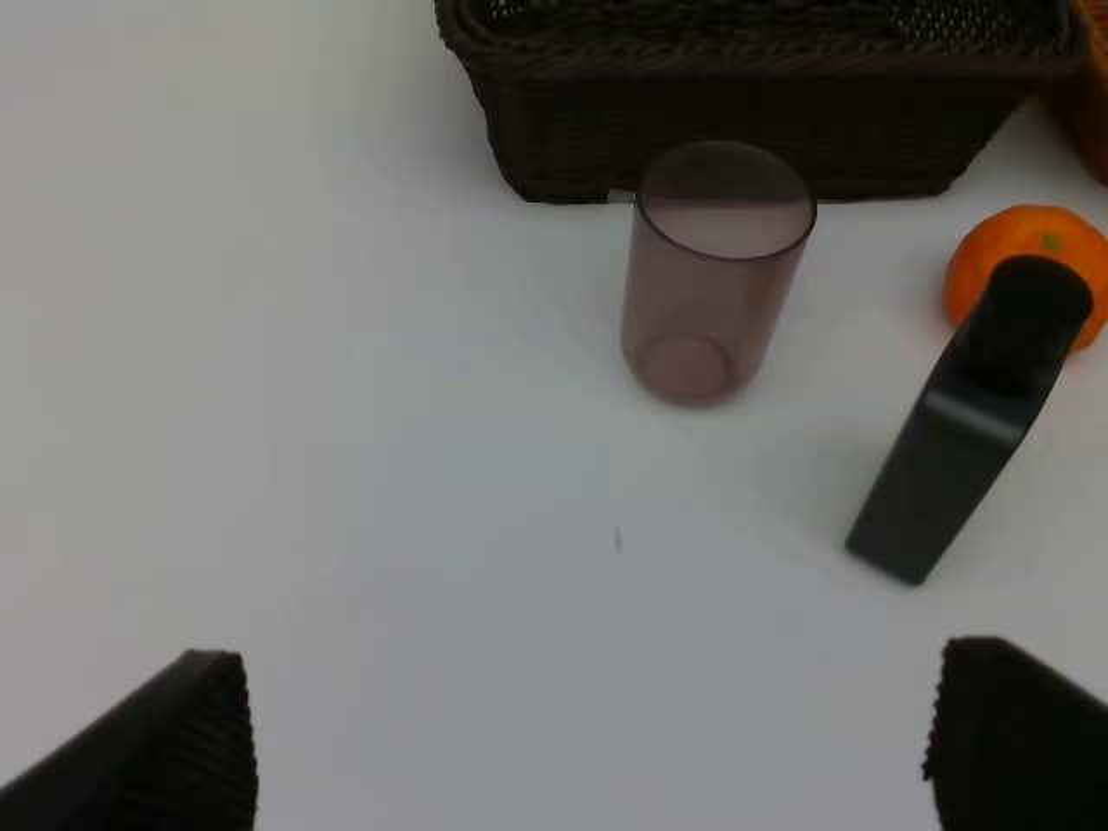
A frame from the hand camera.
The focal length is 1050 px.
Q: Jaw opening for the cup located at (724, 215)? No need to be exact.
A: 6 centimeters
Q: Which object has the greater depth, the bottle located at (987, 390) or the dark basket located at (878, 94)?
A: the dark basket
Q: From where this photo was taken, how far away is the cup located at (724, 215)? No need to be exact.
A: 41 centimeters
